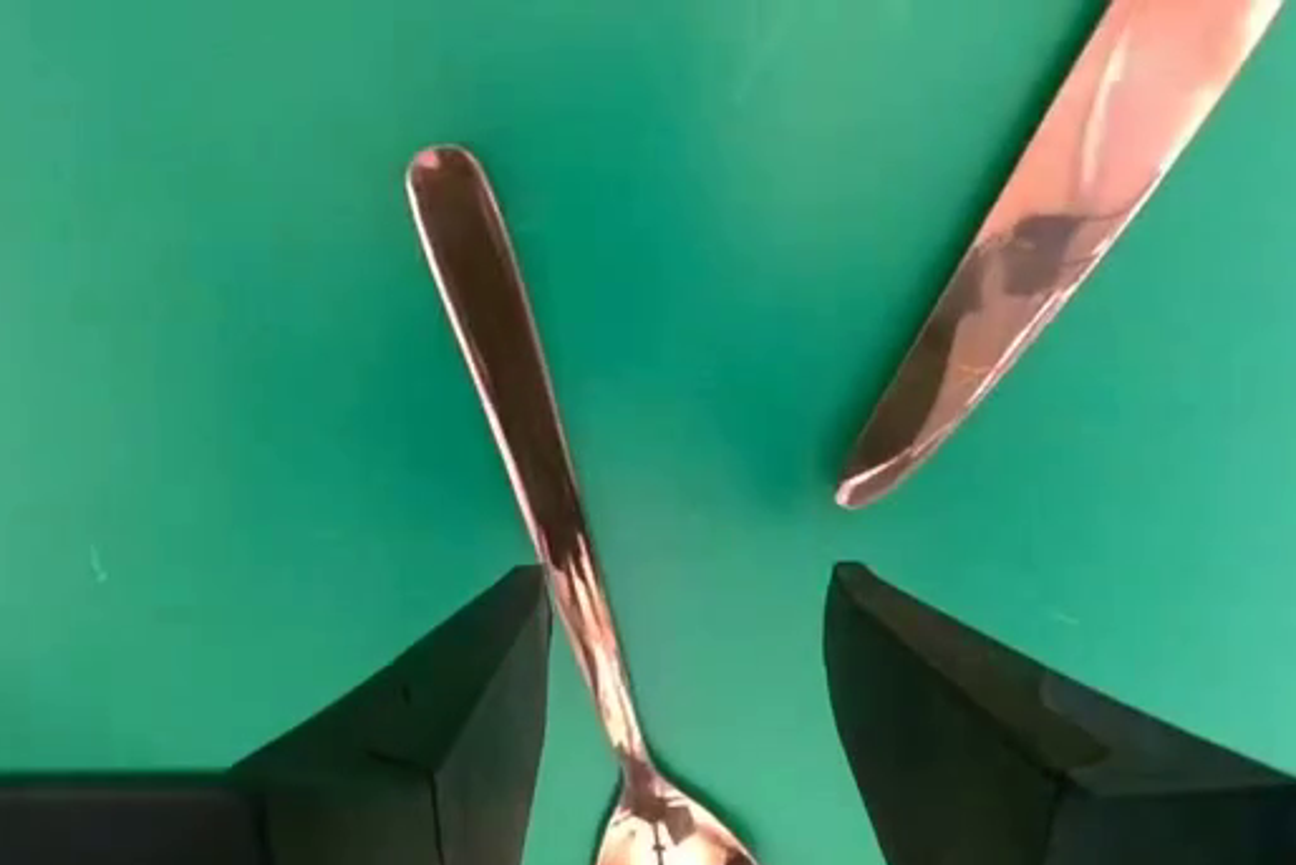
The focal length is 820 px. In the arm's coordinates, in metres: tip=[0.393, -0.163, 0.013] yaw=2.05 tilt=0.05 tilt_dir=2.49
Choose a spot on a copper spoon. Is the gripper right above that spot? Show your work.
Copper spoon: at (533, 480)
Going straight down, the gripper lands at: (665, 549)
Gap right in the image ≈ -0.019 m
Gap up in the image ≈ 0.012 m
Image right, in the arm's axes = (cos(yaw), sin(yaw)) = (cos(2.05), sin(2.05)) = (-0.461, 0.887)
Image up, in the arm's axes = (-sin(yaw), cos(yaw)) = (-0.887, -0.461)
Move = gap right · image right + gap up · image up = -0.019 · (-0.461, 0.887) + 0.012 · (-0.887, -0.461) = (-0.002, -0.022) m
Target = tip + move = (0.393, -0.163) + (-0.002, -0.022) = (0.391, -0.185) m
Length of the move = √((-0.002)² + (-0.022)²) = 0.022 m
Lined up (within 0.02 m)? 0.022 ≥ 0.02, so no
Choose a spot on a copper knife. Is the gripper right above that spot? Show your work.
Copper knife: at (1050, 240)
Going straight down, the gripper lands at: (665, 549)
Gap right in the image ≈ 0.049 m
Gap up in the image ≈ 0.045 m
Image right, in the arm's axes = (cos(yaw), sin(yaw)) = (cos(2.05), sin(2.05)) = (-0.461, 0.887)
Image up, in the arm's axes = (-sin(yaw), cos(yaw)) = (-0.887, -0.461)
Move = gap right · image right + gap up · image up = 0.049 · (-0.461, 0.887) + 0.045 · (-0.887, -0.461) = (-0.063, 0.023) m
Target = tip + move = (0.393, -0.163) + (-0.063, 0.023) = (0.330, -0.140) m
Length of the move = √((-0.063)² + 0.023²) = 0.067 m
Lined up (within 0.02 m)? 0.067 ≥ 0.02, so no
